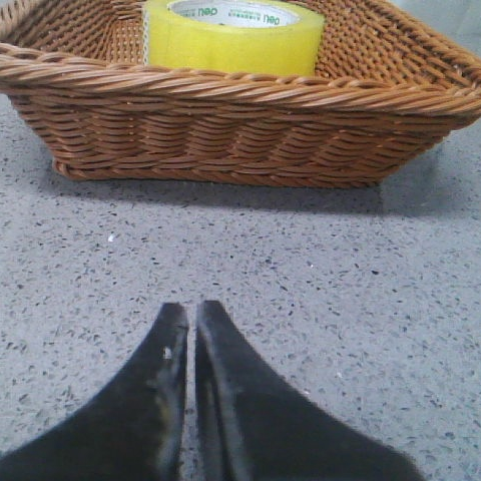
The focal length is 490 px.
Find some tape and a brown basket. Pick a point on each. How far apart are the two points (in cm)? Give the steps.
Tape: pixel (226, 35), depth ~ 26.2 cm
Brown basket: pixel (394, 85), depth ~ 20.5 cm
Offset across the image ~ 7.7 cm
Depth offset = 26.2 - 20.5 = 5.7 cm
Total distance = sqrt(offset across the image**2 + depth offset**2) = sqrt(7.7**2 + 5.7**2) = 9.6 cm
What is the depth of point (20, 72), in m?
0.191
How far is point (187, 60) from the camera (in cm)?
27.4
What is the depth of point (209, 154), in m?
0.237
